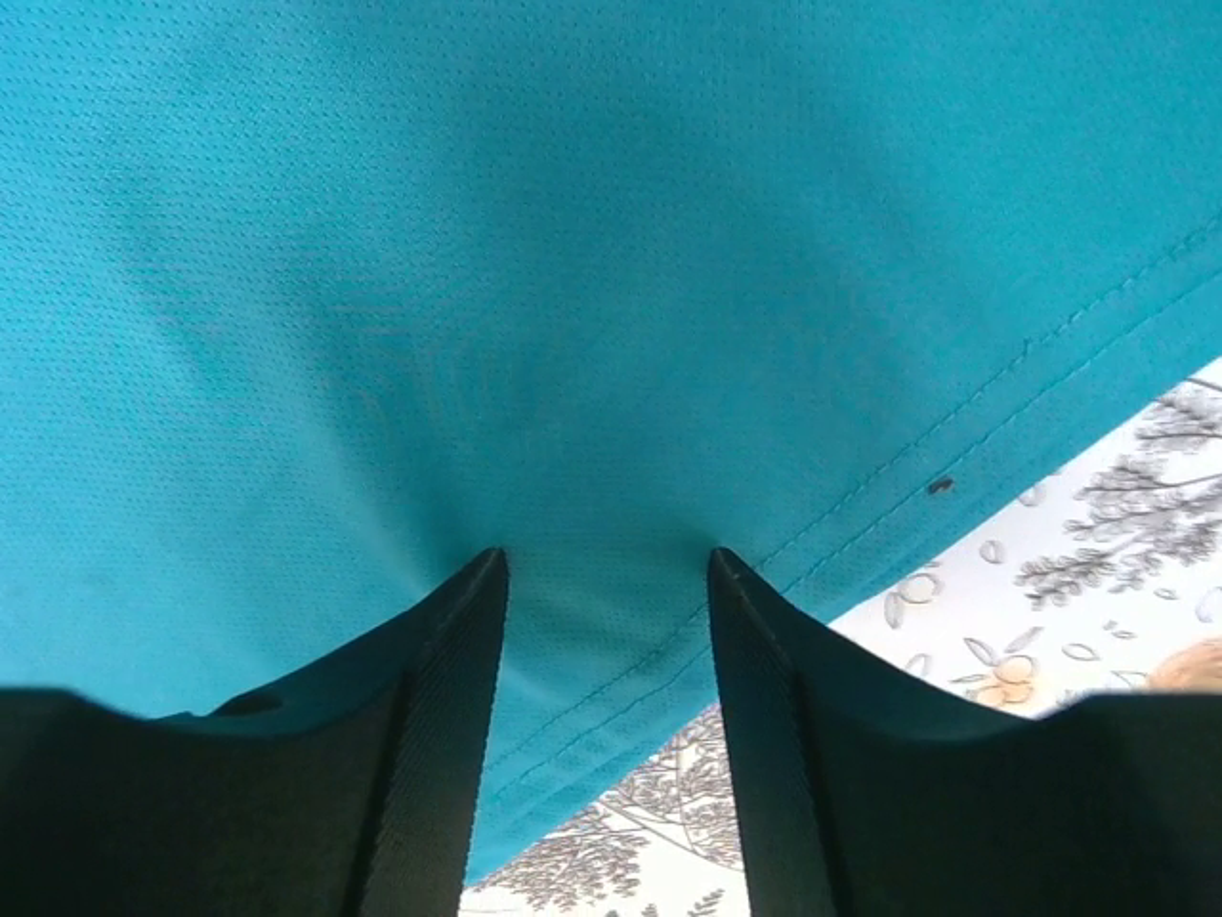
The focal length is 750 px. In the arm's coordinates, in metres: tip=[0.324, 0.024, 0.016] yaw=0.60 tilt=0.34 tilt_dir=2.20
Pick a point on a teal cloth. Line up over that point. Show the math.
Teal cloth: at (604, 287)
Going straight down, the gripper lands at: (605, 555)
Offset right in the picture ~ 0.000 m
Offset up in the picture ~ 0.055 m
Picture right, in the arm's axes = (cos(yaw), sin(yaw)) = (cos(0.60), sin(0.60)) = (0.825, 0.565)
Picture up, in the arm's axes = (-sin(yaw), cos(yaw)) = (-0.565, 0.825)
Move = offset right * picture right + offset up * picture up = 0.000 * (0.825, 0.565) + 0.055 * (-0.565, 0.825) = (-0.031, 0.045) m
Target = tip + move = (0.324, 0.024) + (-0.031, 0.045) = (0.293, 0.069) m
Distance to move = sqrt((-0.031)**2 + 0.045**2) = 0.055 m
Already lined up (within 0.02 m)? 0.055 >= 0.02, so no
